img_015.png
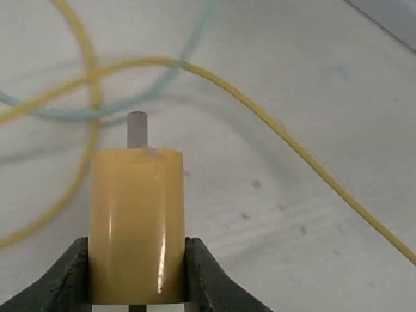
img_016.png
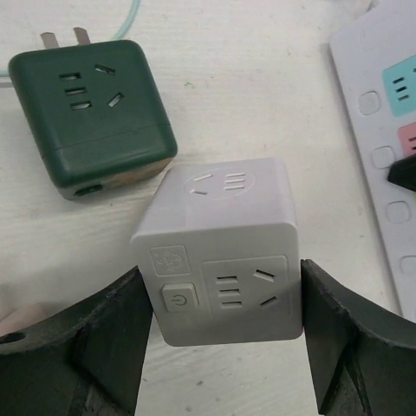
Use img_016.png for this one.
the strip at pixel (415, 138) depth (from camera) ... 233 millimeters
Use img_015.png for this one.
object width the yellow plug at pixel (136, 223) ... 25 millimeters
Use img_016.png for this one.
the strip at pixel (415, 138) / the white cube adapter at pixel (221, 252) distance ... 185 millimeters
